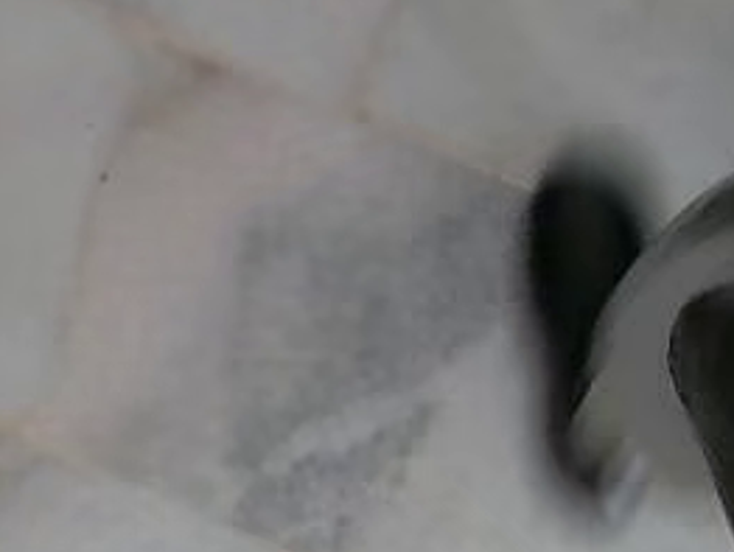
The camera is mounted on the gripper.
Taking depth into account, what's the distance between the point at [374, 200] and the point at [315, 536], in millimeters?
197 mm
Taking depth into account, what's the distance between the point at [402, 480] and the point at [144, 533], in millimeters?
154 mm
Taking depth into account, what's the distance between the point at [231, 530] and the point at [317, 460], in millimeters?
67 mm
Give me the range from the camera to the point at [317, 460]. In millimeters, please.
653 mm
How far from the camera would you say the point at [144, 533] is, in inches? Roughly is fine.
26 in
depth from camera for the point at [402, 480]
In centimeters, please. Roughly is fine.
65 cm
